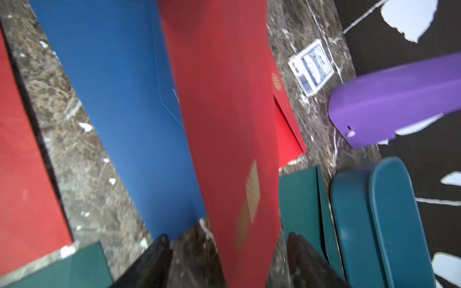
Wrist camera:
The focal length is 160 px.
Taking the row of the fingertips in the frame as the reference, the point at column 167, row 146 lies above it.
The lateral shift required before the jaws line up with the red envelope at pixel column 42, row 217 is 12.7 cm to the left.
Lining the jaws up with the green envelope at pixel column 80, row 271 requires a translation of 10.6 cm to the left and 3.7 cm down.
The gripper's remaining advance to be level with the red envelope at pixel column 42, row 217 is 1.5 cm.
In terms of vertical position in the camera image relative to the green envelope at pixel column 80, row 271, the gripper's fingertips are further up.
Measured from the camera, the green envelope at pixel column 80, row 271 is 11.5 cm away.
